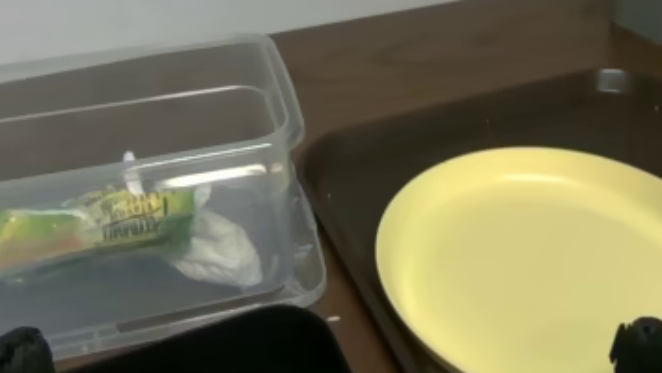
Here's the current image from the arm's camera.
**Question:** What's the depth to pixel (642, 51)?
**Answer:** Close to 54 centimetres.

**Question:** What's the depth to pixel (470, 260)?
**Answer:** Close to 33 centimetres.

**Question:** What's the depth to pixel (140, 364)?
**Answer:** Close to 25 centimetres.

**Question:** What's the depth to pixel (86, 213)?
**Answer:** Close to 34 centimetres.

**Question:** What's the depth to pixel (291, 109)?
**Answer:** Close to 28 centimetres.

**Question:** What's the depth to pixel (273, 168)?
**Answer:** Close to 28 centimetres.

